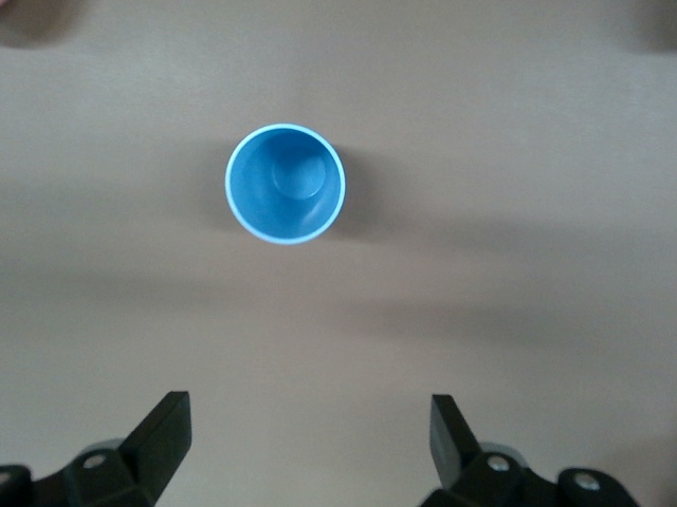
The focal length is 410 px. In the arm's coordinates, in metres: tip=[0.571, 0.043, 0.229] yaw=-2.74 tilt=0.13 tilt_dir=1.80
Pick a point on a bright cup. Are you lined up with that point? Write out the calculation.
Bright cup: at (286, 179)
Where the gripper would land: (332, 257)
Offset right in the image ≈ -0.041 m
Offset up in the image ≈ 0.075 m
Image right, in the arm's axes = (cos(yaw), sin(yaw)) = (cos(-2.74), sin(-2.74)) = (-0.920, -0.391)
Image up, in the arm's axes = (-sin(yaw), cos(yaw)) = (0.391, -0.920)
Move = offset right × image right + offset up × image up = -0.041 × (-0.920, -0.391) + 0.075 × (0.391, -0.920) = (0.067, -0.053) m
Target = tip + move = (0.571, 0.043) + (0.067, -0.053) = (0.638, -0.010) m
Length of the move = √(0.067² + (-0.053)²) = 0.085 m
Lined up (within 0.02 m)? 0.085 ≥ 0.02, so no
